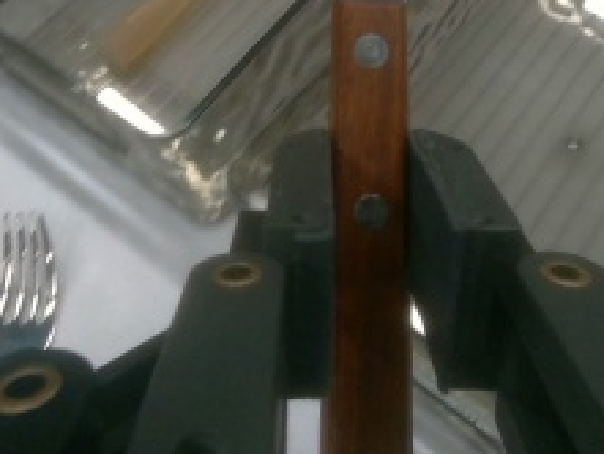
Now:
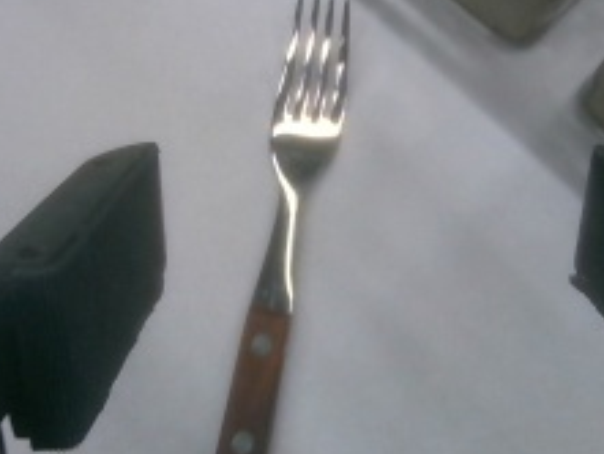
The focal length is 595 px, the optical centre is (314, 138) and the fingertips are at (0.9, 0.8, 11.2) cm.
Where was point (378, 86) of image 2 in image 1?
[89, 281]
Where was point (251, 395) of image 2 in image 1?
out of view
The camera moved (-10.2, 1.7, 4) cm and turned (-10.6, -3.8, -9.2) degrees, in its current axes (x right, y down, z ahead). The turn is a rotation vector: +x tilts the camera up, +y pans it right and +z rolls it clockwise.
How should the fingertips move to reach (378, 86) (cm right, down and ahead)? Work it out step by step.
In image 1: (89, 281)
Lens distortion: small
With the camera's turn undone = (89, 281) rotated by (10.6, 3.8, 9.2) degrees = (127, 134)
Disparity in x = 127 − 378 = -251 px
Pixels from centre = 127 − 314 = -187 px
Depth = (focal length × move right − pixels from centre × move ahead) ÷ disparity = (595 × (-10.2) − (-187) × 4) ÷ (-251) = (-6069 − (-748)) ÷ (-251) = -5321 ÷ (-251) = 21.2 cm
Right of the camera = (x − centre x) × depth ÷ focal length = (378 − 314) × 21.2 ÷ 595 = 2.3 cm
Down from the camera = (y − centre y) × depth ÷ focal length = (86 − 138) × 21.2 ÷ 595 = -1.9 cm
Offset = (right, down, depth) − fingertips = (2.3, -1.9, 21.2) − (0.9, 0.8, 11.2) = (1.4, -2.7, 10.0) cm
Is that point where the fingertips would close? no
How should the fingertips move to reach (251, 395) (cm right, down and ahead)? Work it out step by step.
In image 1: out of view, so can't triangulate
Depth ≈ 17.3 cm
Right of the camera = (x − centre x) × depth ÷ focal length = (251 − 314) × 17.3 ÷ 595 = -1.8 cm
Down from the camera = (y − centre y) × depth ÷ focal length = (395 − 138) × 17.3 ÷ 595 = 7.5 cm
Offset = (right, down, depth) − fingertips = (-1.8, 7.5, 17.3) − (0.9, 0.8, 11.2) = (-2.7, 6.7, 6.1) cm
Is that point where the fingertips would close? no
